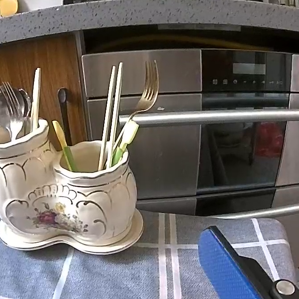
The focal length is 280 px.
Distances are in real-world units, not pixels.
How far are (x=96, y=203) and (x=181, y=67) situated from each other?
0.936 feet

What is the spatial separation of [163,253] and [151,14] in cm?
32.9

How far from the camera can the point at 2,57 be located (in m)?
0.397

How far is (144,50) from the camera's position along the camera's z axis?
42.8 cm

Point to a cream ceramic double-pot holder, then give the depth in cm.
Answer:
(60,196), 26.7 cm

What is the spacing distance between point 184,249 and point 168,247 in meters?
0.021

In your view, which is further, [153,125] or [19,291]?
[153,125]

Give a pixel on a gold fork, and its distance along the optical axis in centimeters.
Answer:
[145,99], 31.0 centimeters

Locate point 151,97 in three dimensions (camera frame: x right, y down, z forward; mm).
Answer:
(3, -58, 305)

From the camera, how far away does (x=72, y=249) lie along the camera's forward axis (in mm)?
315

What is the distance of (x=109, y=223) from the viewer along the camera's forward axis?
276 mm

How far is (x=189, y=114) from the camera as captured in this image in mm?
438

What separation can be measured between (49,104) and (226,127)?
323mm

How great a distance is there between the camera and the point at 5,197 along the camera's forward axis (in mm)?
254

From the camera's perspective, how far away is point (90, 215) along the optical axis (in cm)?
26.5

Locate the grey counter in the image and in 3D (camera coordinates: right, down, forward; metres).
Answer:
(133,17), at (-0.016, -0.195, 0.377)

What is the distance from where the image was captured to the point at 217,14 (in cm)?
38.8

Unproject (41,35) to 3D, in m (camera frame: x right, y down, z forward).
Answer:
(-0.157, -0.176, 0.369)

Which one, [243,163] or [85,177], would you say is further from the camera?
[243,163]

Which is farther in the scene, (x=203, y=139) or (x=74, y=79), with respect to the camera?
(x=203, y=139)
